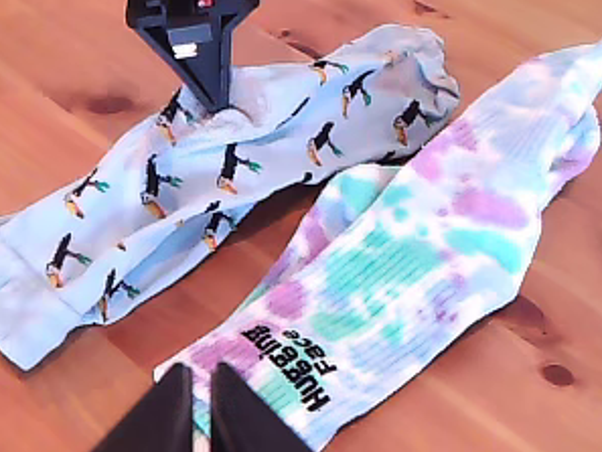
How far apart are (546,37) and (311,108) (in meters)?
0.200

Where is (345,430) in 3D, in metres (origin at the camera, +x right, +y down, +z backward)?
(0.019, 0.092, -0.421)

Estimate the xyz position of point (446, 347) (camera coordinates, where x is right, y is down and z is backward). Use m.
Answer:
(0.069, 0.058, -0.453)

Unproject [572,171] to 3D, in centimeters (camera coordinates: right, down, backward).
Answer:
(13.9, -2.9, -49.8)

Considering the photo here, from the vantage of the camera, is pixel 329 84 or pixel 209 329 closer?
pixel 209 329

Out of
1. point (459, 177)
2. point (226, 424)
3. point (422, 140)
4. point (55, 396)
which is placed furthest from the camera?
point (422, 140)

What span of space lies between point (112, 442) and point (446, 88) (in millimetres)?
467

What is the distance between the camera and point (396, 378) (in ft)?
1.411

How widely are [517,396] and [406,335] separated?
0.057 meters

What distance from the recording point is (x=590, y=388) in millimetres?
445

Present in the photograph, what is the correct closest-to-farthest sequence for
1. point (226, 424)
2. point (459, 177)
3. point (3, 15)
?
point (226, 424), point (459, 177), point (3, 15)

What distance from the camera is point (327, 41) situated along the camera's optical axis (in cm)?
59.8

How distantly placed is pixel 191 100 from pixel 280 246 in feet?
0.296

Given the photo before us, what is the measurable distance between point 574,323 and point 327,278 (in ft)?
0.397

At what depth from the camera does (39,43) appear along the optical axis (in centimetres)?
58.3

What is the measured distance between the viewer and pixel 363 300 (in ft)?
1.471

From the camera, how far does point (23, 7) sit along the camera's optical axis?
608mm

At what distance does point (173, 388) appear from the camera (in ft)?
0.386

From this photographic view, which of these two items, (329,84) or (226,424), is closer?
(226,424)

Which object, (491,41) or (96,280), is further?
(491,41)

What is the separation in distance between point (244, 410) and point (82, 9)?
0.543 meters

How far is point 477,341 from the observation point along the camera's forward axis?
45.7cm

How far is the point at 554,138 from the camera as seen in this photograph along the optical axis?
467 millimetres
